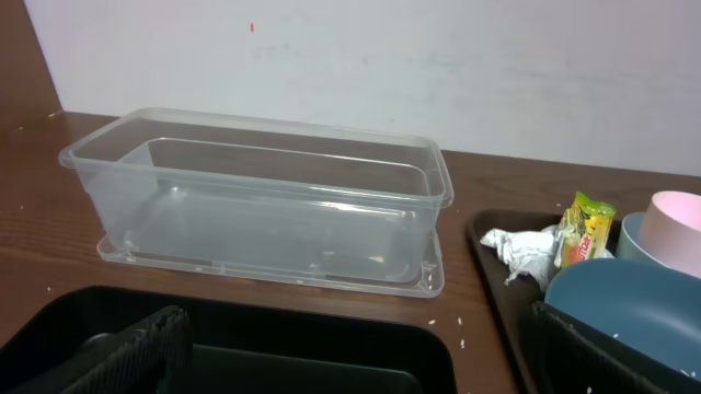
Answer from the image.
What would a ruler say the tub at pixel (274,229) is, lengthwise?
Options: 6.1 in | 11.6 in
11.6 in
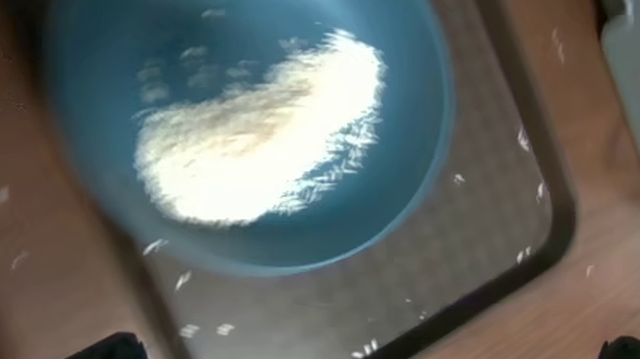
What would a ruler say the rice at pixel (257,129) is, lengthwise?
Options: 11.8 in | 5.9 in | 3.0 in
5.9 in
